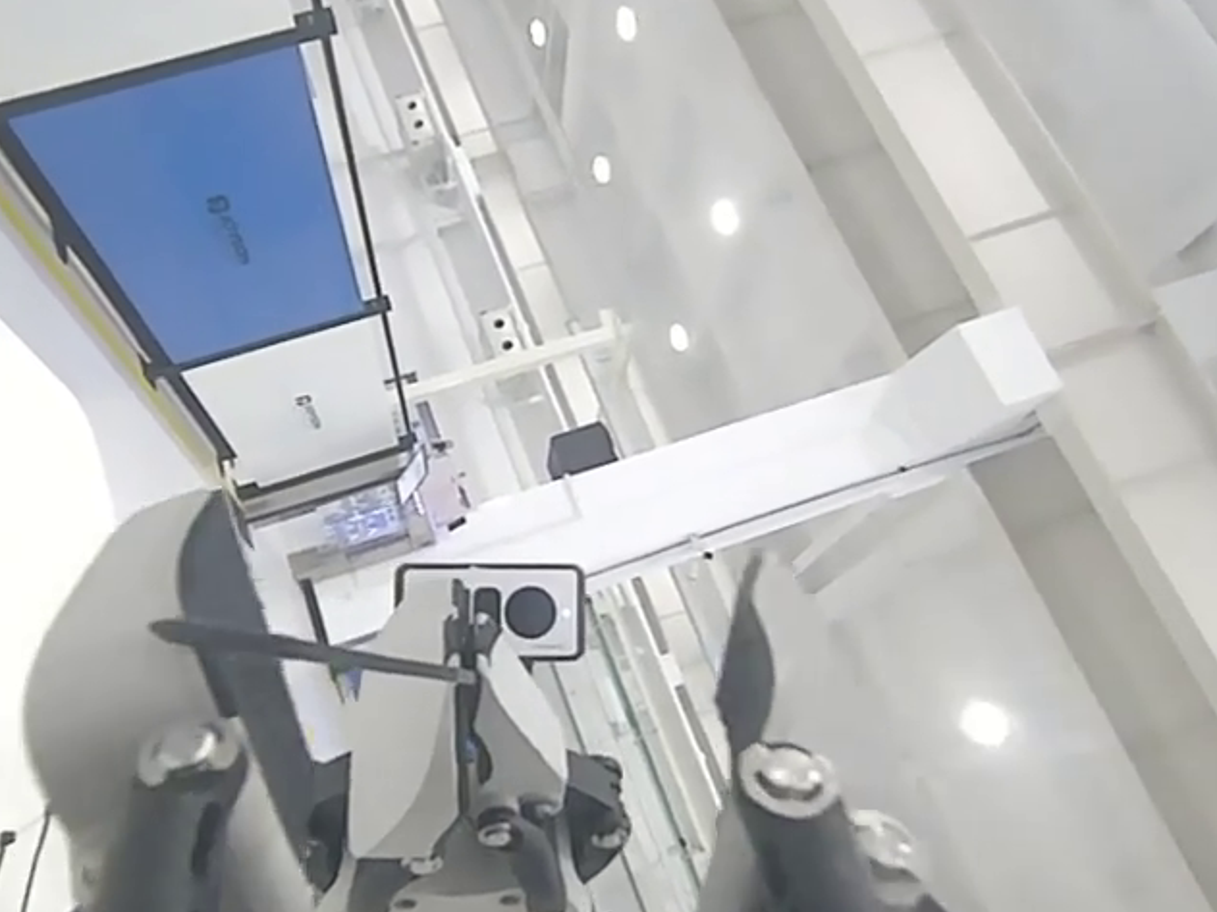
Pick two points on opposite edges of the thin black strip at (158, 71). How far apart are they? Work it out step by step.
Actual size ≈ 71.3 cm
Opposite edges: (9, 115), (333, 20)
Size in the image = sqrt((333 - 9)^2 + (115 - 20)^2) = 338 px
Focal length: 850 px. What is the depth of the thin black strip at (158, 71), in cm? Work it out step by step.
Distance from the camera = focal length * actual size / size in the image = 850 * 71.3 / 338 = 179.3 cm
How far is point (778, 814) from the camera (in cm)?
7.7
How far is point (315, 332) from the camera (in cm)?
271.0
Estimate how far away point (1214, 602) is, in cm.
280.1
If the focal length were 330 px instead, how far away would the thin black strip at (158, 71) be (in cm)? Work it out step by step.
Distance from the camera = focal length * actual size / size in the image = 330 * 71.3 / 338 = 69.6 cm
